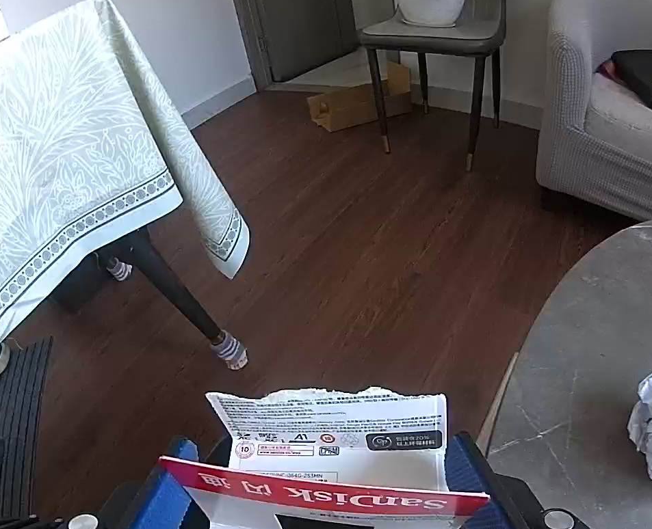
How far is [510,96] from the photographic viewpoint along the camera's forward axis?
143.1 centimetres

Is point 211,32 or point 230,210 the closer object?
point 230,210

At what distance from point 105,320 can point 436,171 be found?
1071 mm

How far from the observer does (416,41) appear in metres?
1.075

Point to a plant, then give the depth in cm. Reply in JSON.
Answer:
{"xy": [438, 10], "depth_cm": 108.6}

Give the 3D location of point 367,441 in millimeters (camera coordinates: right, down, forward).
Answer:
(13, 54, 119)

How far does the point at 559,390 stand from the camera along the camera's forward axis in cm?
16.6

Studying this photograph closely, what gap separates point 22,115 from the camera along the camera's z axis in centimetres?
33.1

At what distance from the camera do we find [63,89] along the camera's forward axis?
0.356m

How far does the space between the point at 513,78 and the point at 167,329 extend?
1455 millimetres

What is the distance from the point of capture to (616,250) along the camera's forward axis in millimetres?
226

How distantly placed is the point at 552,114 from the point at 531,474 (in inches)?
37.36

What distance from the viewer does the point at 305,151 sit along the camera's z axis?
1.507 meters

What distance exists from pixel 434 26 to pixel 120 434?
139.8 cm

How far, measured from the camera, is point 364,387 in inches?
29.94

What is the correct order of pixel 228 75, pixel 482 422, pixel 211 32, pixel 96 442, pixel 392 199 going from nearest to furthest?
1. pixel 482 422
2. pixel 96 442
3. pixel 392 199
4. pixel 211 32
5. pixel 228 75

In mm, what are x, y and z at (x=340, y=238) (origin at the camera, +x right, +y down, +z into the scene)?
(37, -69, 1099)

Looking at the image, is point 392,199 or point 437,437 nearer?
point 437,437
